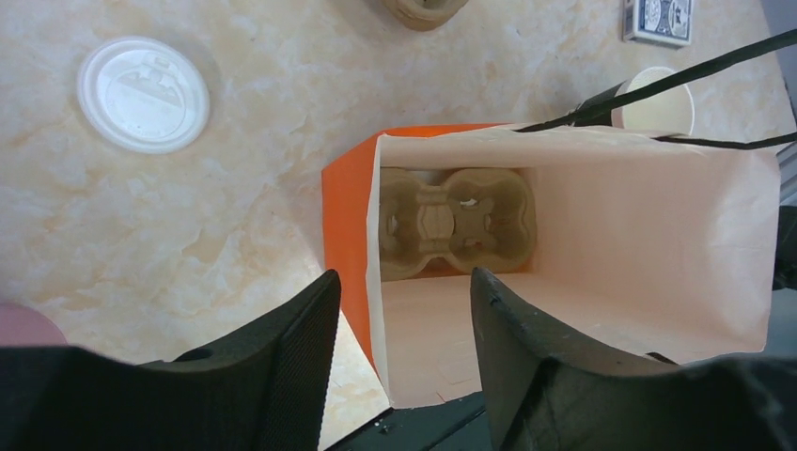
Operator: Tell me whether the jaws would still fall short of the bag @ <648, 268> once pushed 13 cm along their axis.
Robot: no
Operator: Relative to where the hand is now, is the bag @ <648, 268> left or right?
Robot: right
